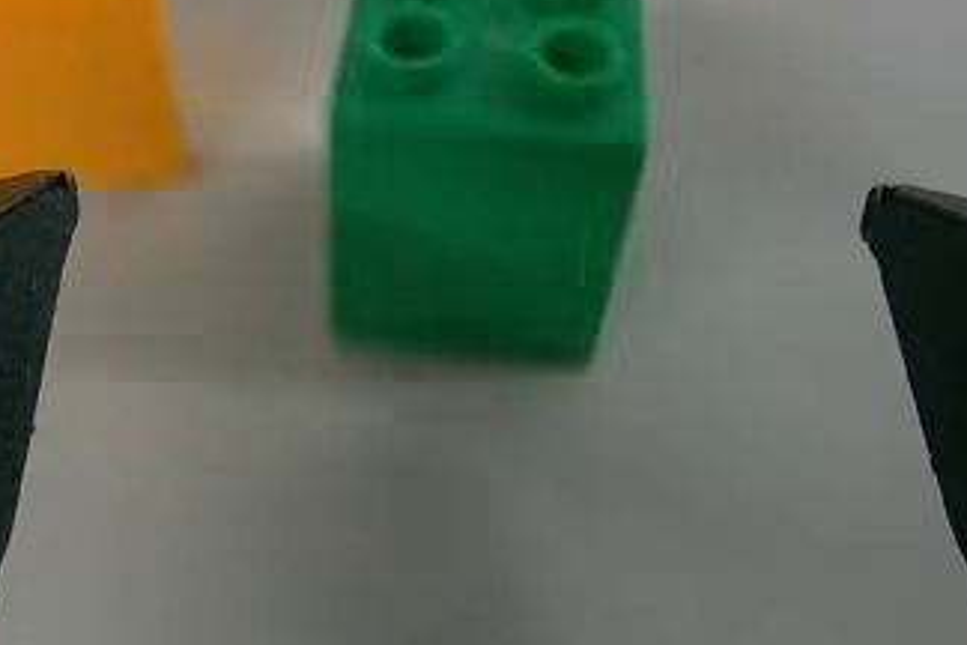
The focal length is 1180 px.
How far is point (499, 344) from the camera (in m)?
0.139
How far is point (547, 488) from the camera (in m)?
0.126
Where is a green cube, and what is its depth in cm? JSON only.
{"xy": [490, 82], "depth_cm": 12.2}
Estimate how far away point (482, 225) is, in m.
0.126
